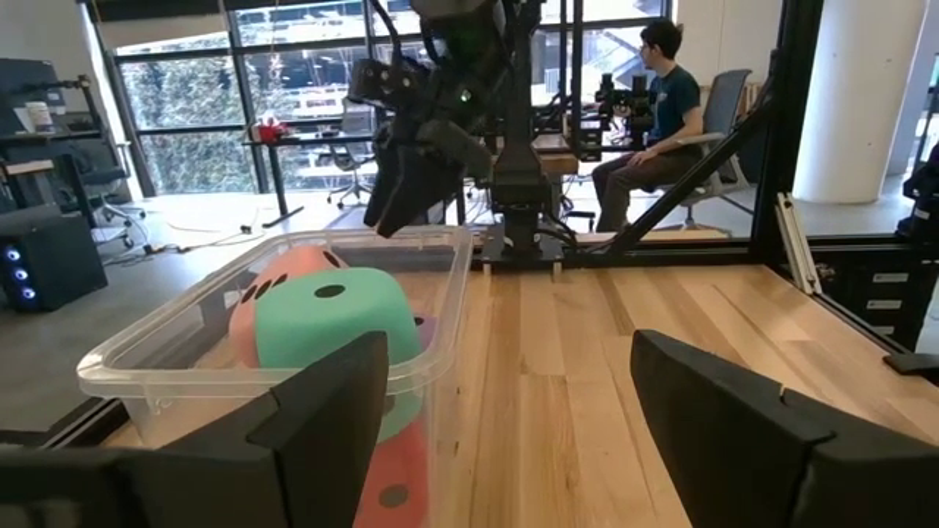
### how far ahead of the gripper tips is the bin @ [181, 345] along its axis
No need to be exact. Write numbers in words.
six inches

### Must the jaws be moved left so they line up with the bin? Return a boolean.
true

